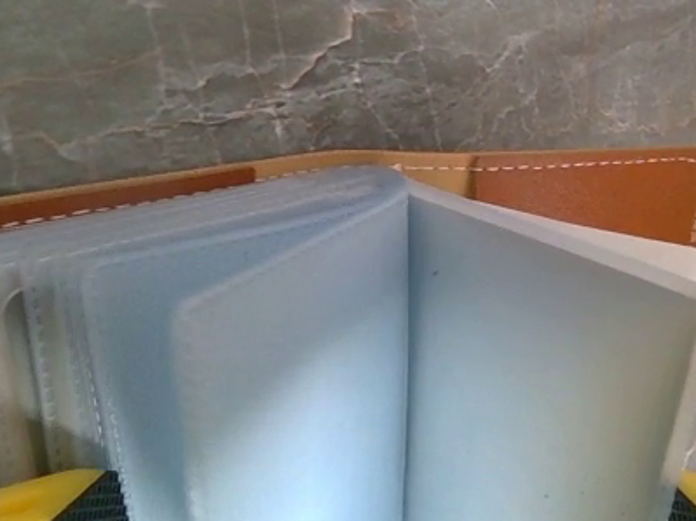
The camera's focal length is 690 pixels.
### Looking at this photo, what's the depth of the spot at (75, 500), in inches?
roughly 3.2 inches

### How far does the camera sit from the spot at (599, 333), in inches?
roughly 3.5 inches

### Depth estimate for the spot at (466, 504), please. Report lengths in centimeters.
roughly 11.8 centimeters

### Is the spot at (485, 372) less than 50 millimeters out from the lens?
no

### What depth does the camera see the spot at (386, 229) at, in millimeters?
roughly 108 millimeters

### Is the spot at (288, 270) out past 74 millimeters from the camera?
yes

